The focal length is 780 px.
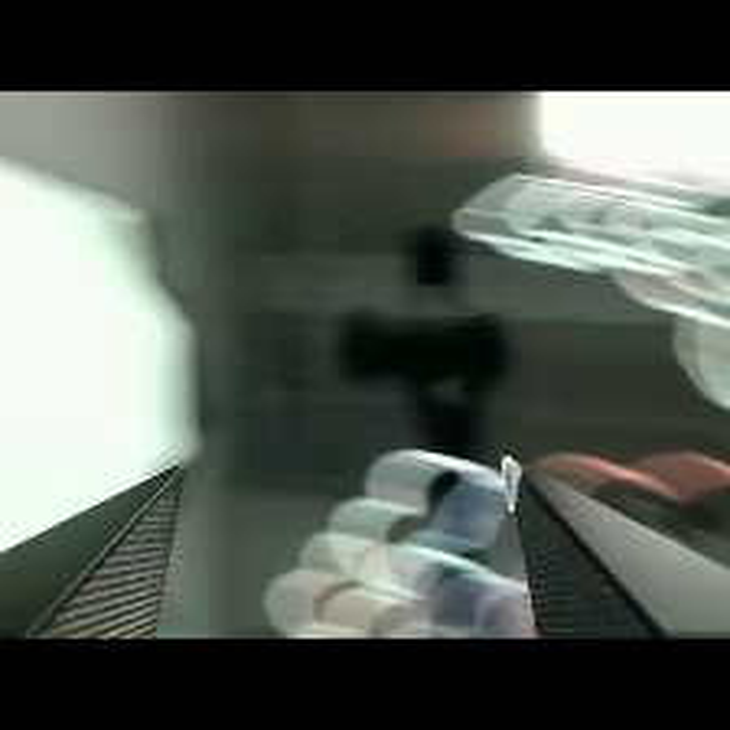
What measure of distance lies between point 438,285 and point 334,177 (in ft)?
0.23

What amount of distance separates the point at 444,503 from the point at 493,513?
0.078ft

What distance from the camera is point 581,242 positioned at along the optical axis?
351mm

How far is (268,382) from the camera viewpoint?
15.29 inches

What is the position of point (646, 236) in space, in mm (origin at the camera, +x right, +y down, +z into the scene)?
(135, -63, 346)

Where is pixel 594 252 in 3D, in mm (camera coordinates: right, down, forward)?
(114, -56, 351)

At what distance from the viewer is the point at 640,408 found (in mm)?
357

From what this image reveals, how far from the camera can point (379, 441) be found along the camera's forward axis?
0.38 meters

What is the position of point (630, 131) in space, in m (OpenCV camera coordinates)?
(0.127, -0.107, 0.341)

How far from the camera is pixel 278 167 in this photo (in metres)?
0.37

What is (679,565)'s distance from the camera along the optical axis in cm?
8.4

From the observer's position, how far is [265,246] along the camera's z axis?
378 mm

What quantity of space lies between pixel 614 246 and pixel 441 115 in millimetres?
97

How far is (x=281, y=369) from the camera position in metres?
0.39

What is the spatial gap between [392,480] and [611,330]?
124mm

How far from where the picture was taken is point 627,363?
13.94 inches

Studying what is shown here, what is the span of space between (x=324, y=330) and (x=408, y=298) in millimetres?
44

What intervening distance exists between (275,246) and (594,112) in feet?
0.51
